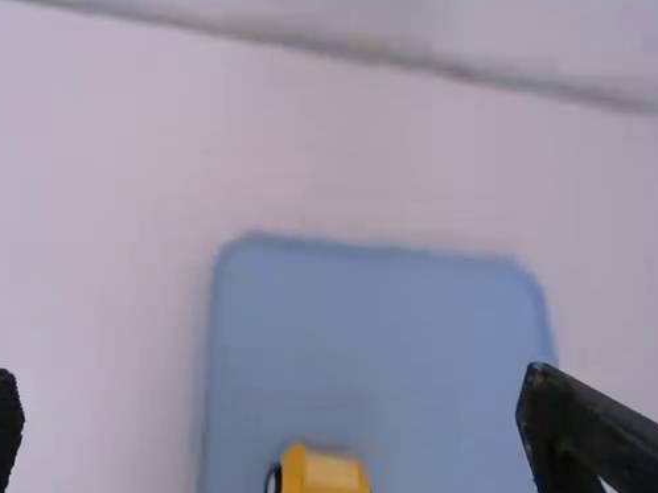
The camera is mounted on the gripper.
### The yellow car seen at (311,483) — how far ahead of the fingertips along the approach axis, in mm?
126mm.

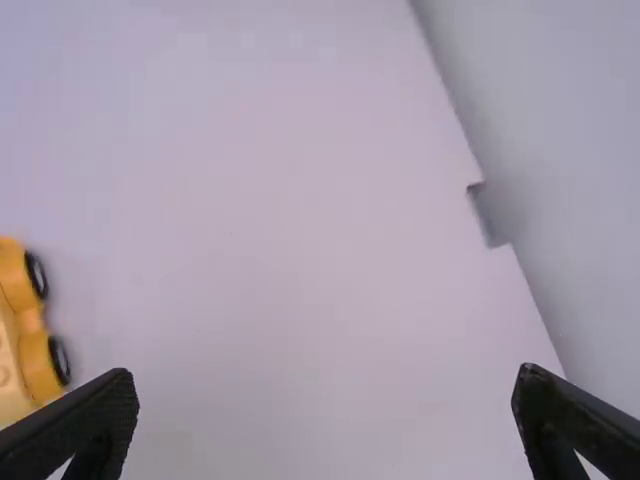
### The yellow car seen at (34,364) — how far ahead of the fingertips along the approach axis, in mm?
72mm.

